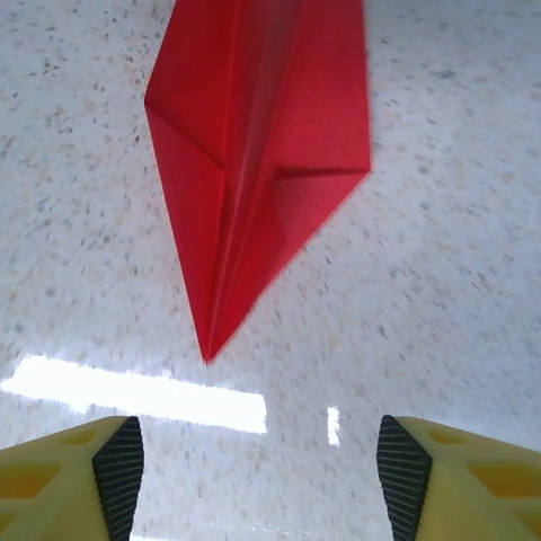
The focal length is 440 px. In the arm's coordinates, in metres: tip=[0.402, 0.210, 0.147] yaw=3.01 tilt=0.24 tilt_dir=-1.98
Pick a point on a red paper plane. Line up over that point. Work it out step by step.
Red paper plane: at (256, 100)
Where the gripper would land: (241, 284)
Offset right in the image ~ 0.008 m
Offset up in the image ~ 0.086 m
Image right, in the arm's axes = (cos(yaw), sin(yaw)) = (cos(3.01), sin(3.01)) = (-0.991, 0.131)
Image up, in the arm's axes = (-sin(yaw), cos(yaw)) = (-0.131, -0.991)
Move = offset right * image right + offset up * image up = 0.008 * (-0.991, 0.131) + 0.086 * (-0.131, -0.991) = (-0.019, -0.084) m
Target = tip + move = (0.402, 0.210) + (-0.019, -0.084) = (0.383, 0.126) m
Length of the move = sqrt((-0.019)**2 + (-0.084)**2) = 0.086 m
Already lined up (within 0.02 m)? 0.086 >= 0.02, so no
